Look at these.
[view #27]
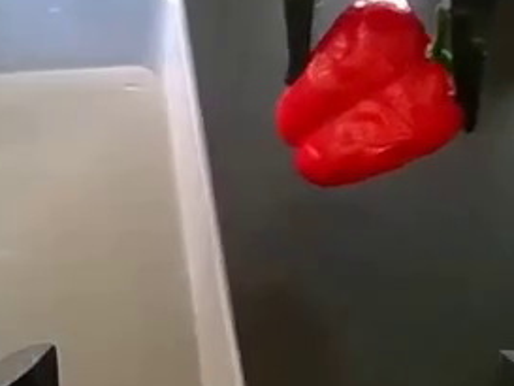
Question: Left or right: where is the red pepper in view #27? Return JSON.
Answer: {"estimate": "right"}

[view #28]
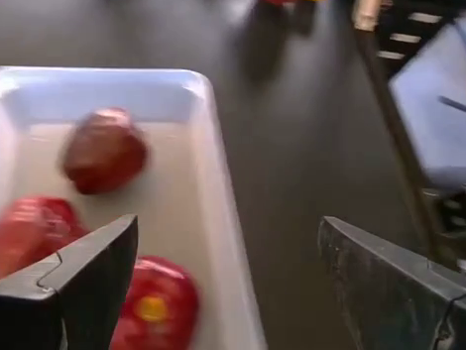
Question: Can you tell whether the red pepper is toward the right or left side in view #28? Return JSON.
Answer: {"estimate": "left"}

